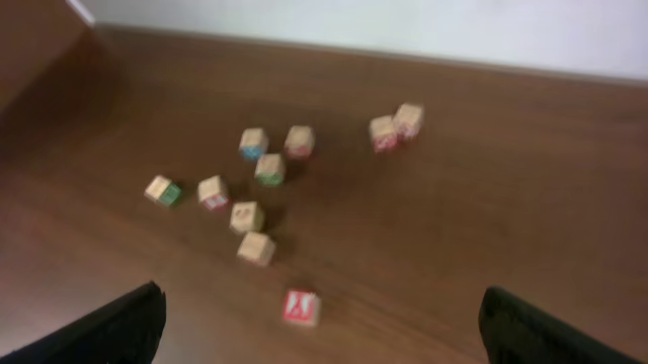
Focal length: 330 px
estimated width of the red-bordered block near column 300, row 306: 3.8 cm
